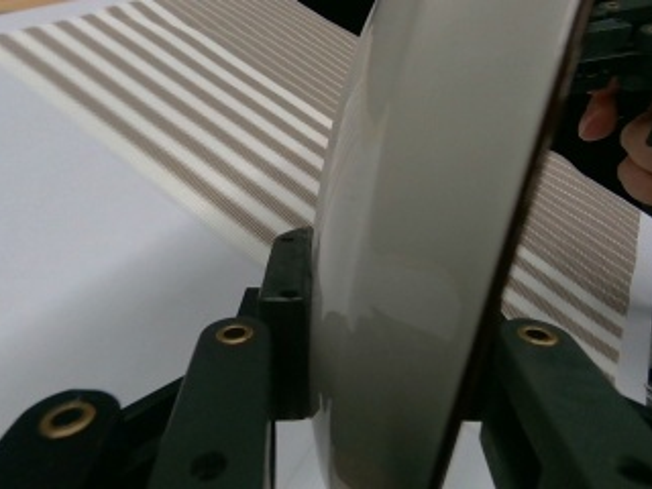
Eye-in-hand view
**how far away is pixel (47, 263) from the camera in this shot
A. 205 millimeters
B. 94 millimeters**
A.

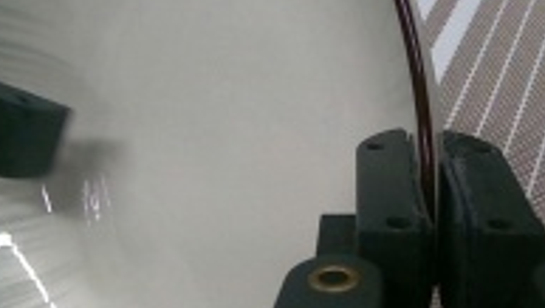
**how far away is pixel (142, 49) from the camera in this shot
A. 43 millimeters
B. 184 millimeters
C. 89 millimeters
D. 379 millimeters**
B.

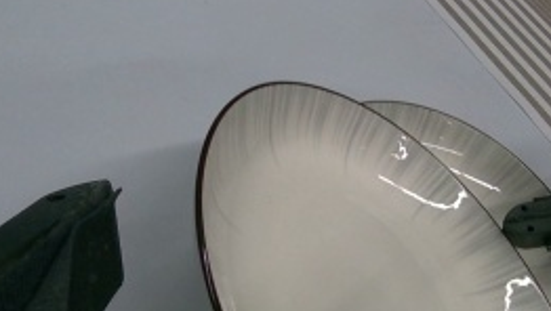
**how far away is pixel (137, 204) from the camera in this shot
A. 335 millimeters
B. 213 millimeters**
B.

